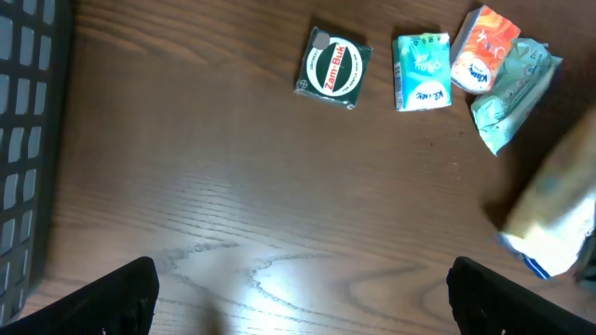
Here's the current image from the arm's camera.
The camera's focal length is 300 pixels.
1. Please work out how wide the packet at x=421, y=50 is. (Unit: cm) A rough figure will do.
approximately 5 cm
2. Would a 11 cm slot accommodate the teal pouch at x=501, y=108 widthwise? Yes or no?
yes
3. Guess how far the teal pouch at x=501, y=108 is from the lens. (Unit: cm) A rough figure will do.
approximately 31 cm
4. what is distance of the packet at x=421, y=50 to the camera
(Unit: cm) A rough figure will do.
approximately 30 cm
